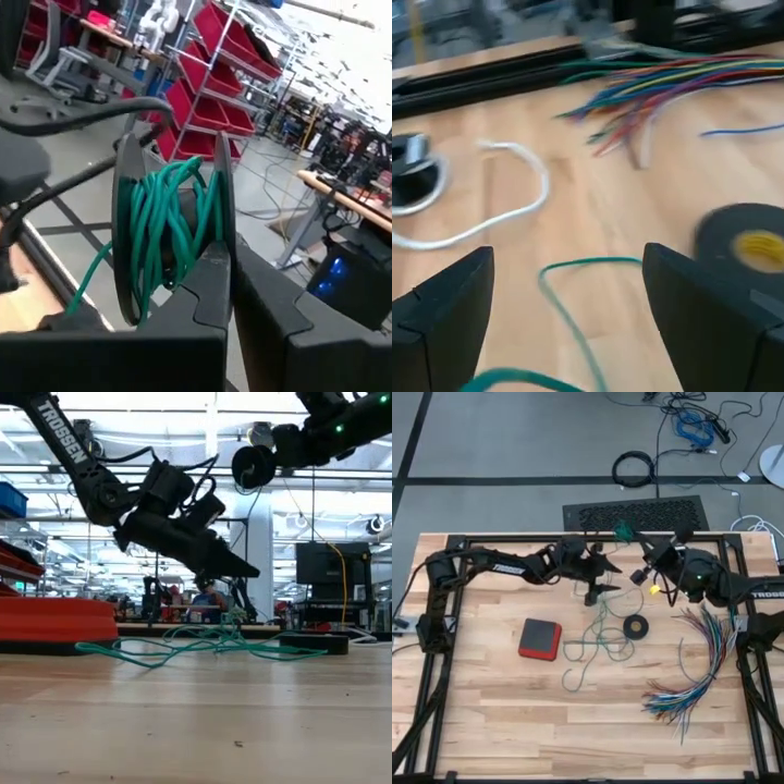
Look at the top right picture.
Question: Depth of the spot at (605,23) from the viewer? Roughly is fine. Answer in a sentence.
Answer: The distance from the camera to the spot at (605,23) is 49 cm.

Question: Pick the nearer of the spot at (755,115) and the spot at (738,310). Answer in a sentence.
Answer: Depth-wise, of the spot at (755,115) and the spot at (738,310), the nearer is the spot at (738,310).

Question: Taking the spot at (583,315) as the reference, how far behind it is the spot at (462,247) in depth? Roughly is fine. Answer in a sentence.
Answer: The spot at (462,247) sits deeper in the scene than the spot at (583,315), by 4 cm.

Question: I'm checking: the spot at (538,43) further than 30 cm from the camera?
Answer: Yes.

